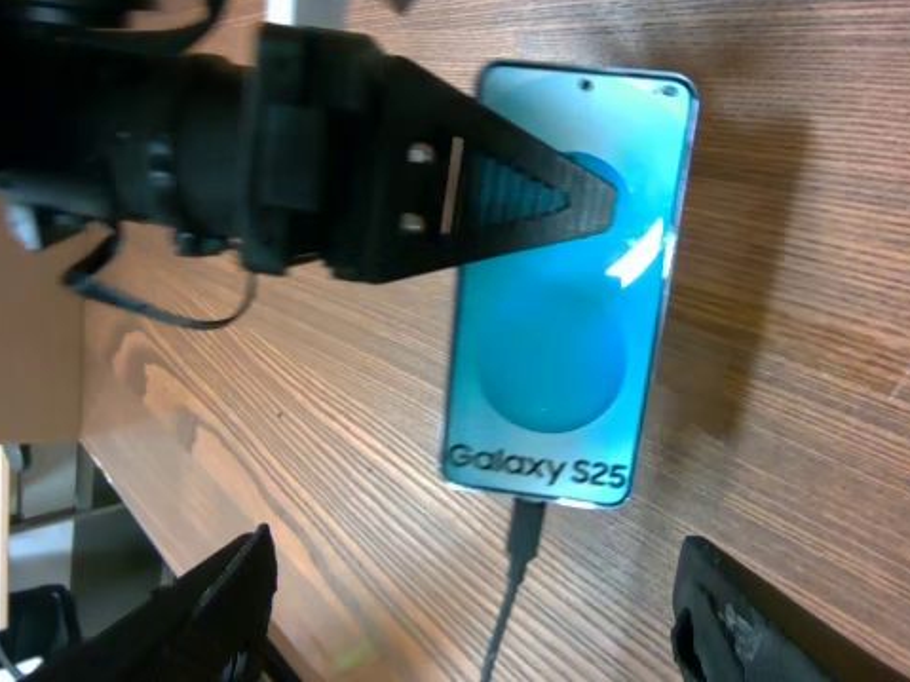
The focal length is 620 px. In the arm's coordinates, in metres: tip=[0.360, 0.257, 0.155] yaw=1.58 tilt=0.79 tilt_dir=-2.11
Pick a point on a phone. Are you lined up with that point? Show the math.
Phone: at (559, 303)
Going straight down, the gripper lands at: (778, 421)
Error right in the image ~ -0.048 m
Error up in the image ~ 0.041 m
Image right, in the arm's axes = (cos(yaw), sin(yaw)) = (cos(1.58), sin(1.58)) = (-0.009, 1.000)
Image up, in the arm's axes = (-sin(yaw), cos(yaw)) = (-1.000, -0.009)
Move = error right * image right + error up * image up = -0.048 * (-0.009, 1.000) + 0.041 * (-1.000, -0.009) = (-0.041, -0.048) m
Target = tip + move = (0.360, 0.257) + (-0.041, -0.048) = (0.319, 0.209) m
Distance to move = sqrt((-0.041)**2 + (-0.048)**2) = 0.063 m
Lined up (within 0.02 m)? 0.063 >= 0.02, so no
